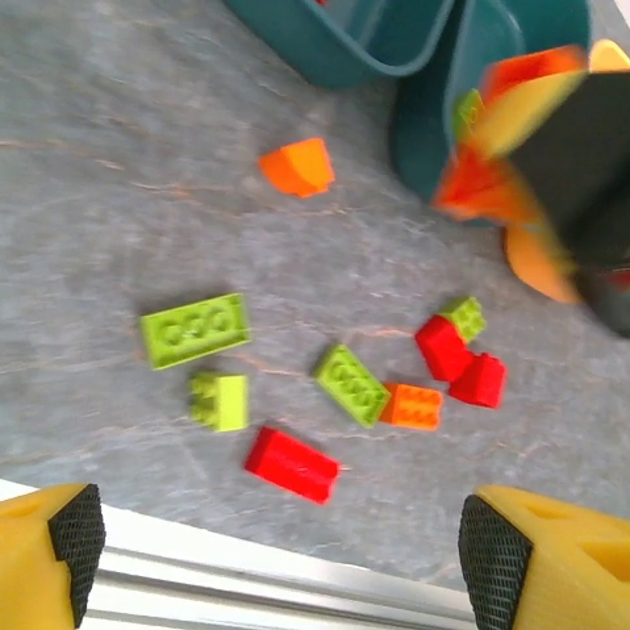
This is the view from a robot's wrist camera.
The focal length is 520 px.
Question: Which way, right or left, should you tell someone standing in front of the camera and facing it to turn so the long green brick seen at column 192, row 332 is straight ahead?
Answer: right

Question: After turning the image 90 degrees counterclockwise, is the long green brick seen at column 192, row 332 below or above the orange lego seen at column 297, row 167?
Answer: below

